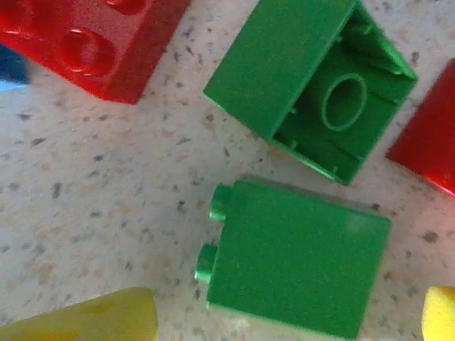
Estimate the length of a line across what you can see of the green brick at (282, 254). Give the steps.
Physical size ≈ 3.8 cm
Edge pixels: (220, 238), (375, 278)
Apparent size = √((375 - 220)² + (278 - 238)²) = 160 px
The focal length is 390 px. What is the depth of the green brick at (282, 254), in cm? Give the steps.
Depth = focal length · physical size / apparent size = 390 · 3.8 / 160 = 9.3 cm
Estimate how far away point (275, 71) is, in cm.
8.0
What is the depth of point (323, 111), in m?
0.082
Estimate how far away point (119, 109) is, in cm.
10.6
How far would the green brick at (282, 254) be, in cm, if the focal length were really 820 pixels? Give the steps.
Depth = focal length · physical size / apparent size = 820 · 3.8 / 160 = 19.5 cm
